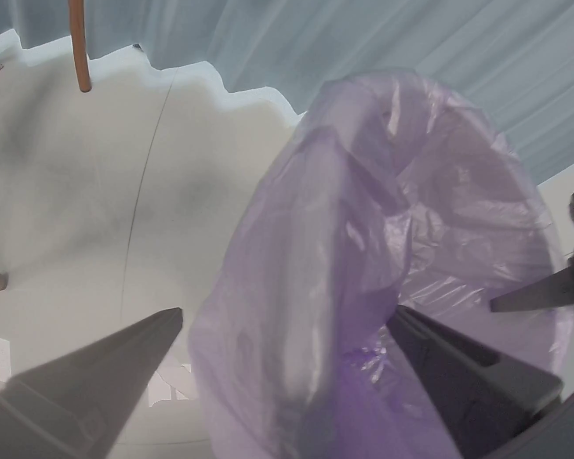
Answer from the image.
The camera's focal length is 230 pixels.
Question: How far is point (298, 56) from me, looking through this camera, in cm?
Answer: 50.1

Question: How much distance separates the camera from point (72, 211), in cm?
Answer: 28.8

Question: How far away does point (101, 309) sit from the point where this was shot, in cm?
Answer: 28.1

Question: So how far away from us is point (232, 48) in this picture, in cm?
Answer: 43.4

